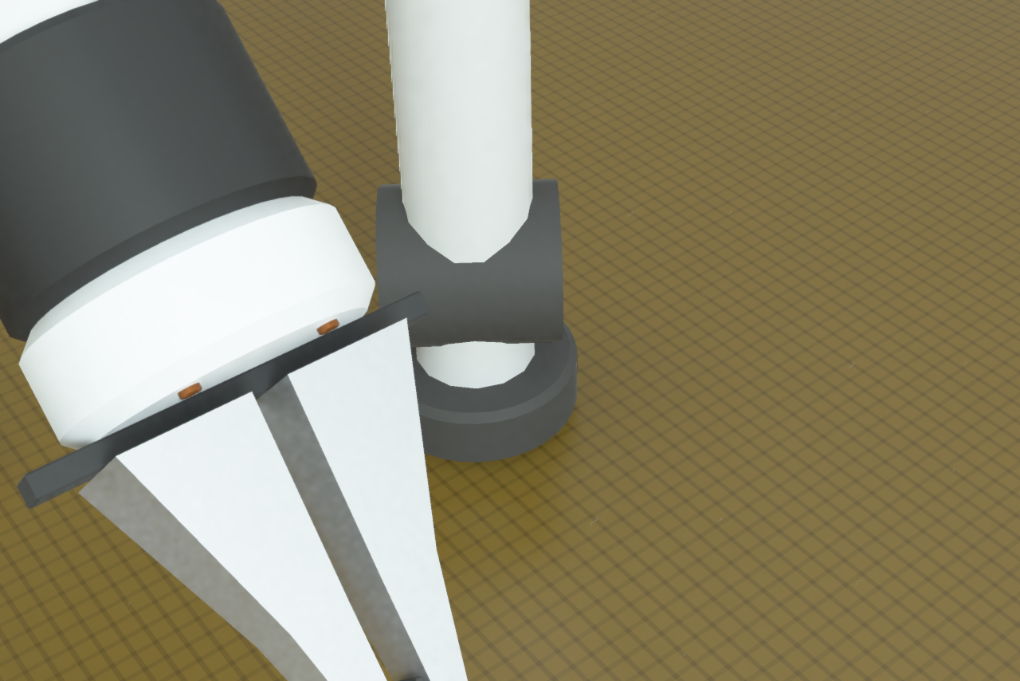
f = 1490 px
deeper of the point at (x=547, y=269) and the point at (x=538, y=167): point at (x=538, y=167)
viewer distance to the point at (x=230, y=1) (cm): 117.1
the point at (x=547, y=389) camera range (cm): 76.6
the point at (x=198, y=175) distance from viewpoint (cm): 29.8
which farther the point at (x=193, y=17) or the point at (x=791, y=253): point at (x=791, y=253)
spatial distance the point at (x=547, y=389) to the point at (x=198, y=175) (cm): 47.8
Distance (the point at (x=538, y=167), the point at (x=791, y=253)) (cm): 18.1
